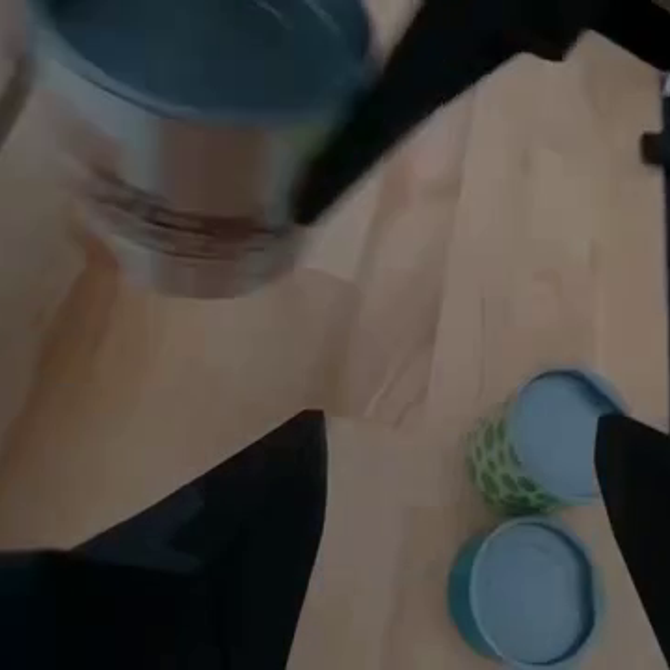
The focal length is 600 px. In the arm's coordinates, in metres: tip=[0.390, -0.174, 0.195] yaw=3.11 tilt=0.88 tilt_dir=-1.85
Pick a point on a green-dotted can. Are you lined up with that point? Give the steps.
Green-dotted can: pixel (531, 443)
Spot straight below the gripper: (317, 578)
Error right in the image: about 0.083 m
Error up in the image: about 0.054 m
Image right, in the arm's axes = (cos(yaw), sin(yaw)) = (cos(3.11), sin(3.11)) = (-1.000, 0.032)
Image up, in the arm's axes = (-sin(yaw), cos(yaw)) = (-0.032, -1.000)
Move = error right * image right + error up * image up = 0.083 * (-1.000, 0.032) + 0.054 * (-0.032, -1.000) = (-0.085, -0.051) m
New position = tip + move = (0.390, -0.174) + (-0.085, -0.051) = (0.305, -0.225) m
Distance to move = sqrt((-0.085)^2 + (-0.051)^2) = 0.099 m
Lined up (within 0.02 m)? 0.099 >= 0.02, so no
